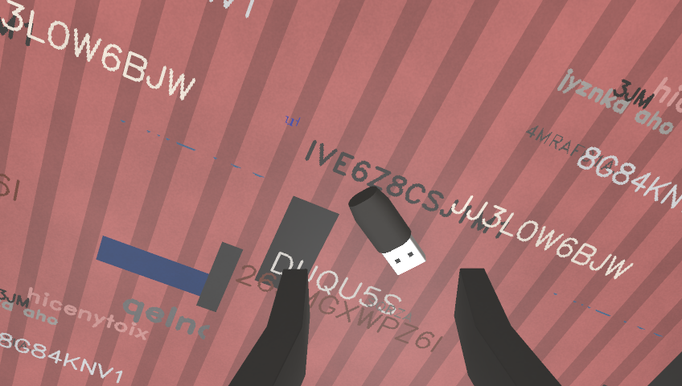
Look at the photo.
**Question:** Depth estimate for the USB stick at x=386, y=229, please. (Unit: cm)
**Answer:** 19.3 cm.

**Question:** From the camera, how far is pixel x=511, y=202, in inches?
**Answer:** 7.8 in.

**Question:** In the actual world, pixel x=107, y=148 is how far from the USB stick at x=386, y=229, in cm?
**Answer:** 9.9 cm.

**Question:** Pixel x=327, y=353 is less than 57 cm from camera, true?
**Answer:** Yes.

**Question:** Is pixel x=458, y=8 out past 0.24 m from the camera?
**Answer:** No.

